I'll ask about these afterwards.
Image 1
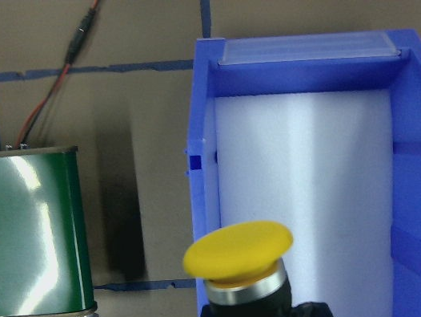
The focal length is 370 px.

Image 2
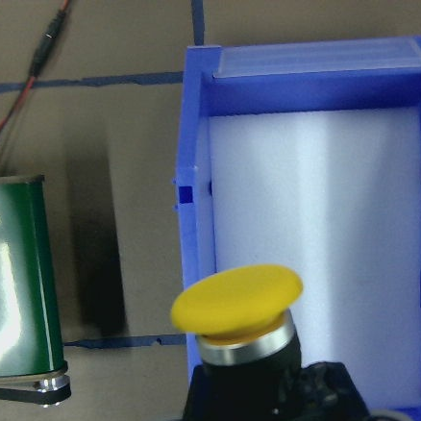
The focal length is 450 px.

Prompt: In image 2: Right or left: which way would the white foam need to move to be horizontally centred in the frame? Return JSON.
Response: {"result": "left"}

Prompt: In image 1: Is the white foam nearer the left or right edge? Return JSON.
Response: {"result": "right"}

